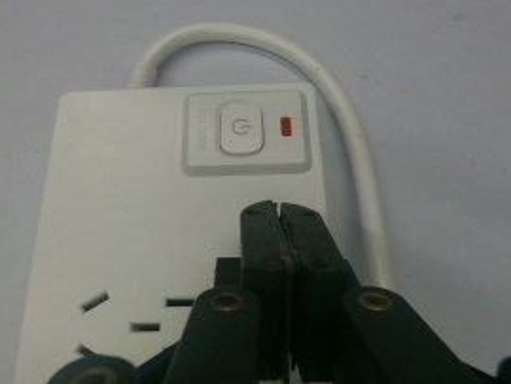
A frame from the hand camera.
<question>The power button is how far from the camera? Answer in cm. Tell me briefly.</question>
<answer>Roughly 12.9 centimeters.</answer>
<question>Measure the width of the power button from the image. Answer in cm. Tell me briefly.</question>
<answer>1.3 centimeters wide.</answer>
